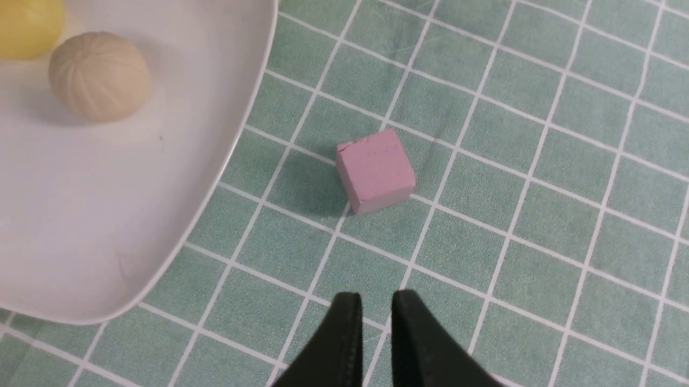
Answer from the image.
Please tell me the depth of the point at (180, 65) as seen from the camera. In cm, please.
Answer:
31.1 cm.
Depth to the point at (220, 243), please. In cm, please.
Answer:
29.4 cm.
What depth would a depth sensor at the camera report for the point at (461, 116), in cm?
Answer:
32.4 cm.
depth of the point at (432, 246)
In cm, please.
Answer:
30.0 cm.
Is the point at (306, 110) less than 50 cm away from where the picture was taken?
Answer:
Yep.
How far is the point at (430, 271) from where the picture was taken, in cm?
Answer:
29.6 cm.
